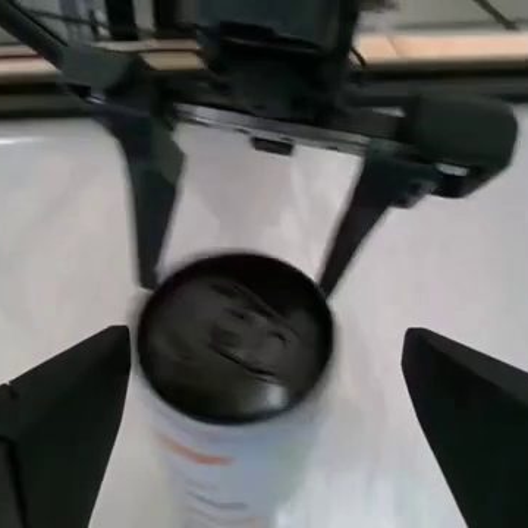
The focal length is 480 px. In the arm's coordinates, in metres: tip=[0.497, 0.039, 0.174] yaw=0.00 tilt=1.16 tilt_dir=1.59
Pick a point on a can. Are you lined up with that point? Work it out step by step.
Can: pixel (235, 329)
Going straight down, the gripper lands at: (271, 373)
Error right in the picture ≈ -0.009 m
Error up in the picture ≈ 0.012 m
Picture right, in the arm's axes = (cos(yaw), sin(yaw)) = (cos(0.00), sin(0.00)) = (1.000, 0.000)
Picture up, in the arm's axes = (-sin(yaw), cos(yaw)) = (0.000, 1.000)
Move = error right · picture right + error up · picture up = -0.009 · (1.000, 0.000) + 0.012 · (0.000, 1.000) = (-0.009, 0.012) m
Goal = tip + move = (0.497, 0.039) + (-0.009, 0.012) = (0.488, 0.051) m
Distance to move = √((-0.009)² + 0.012²) = 0.015 m
Lined up (within 0.02 m)? 0.015 < 0.02, so yes
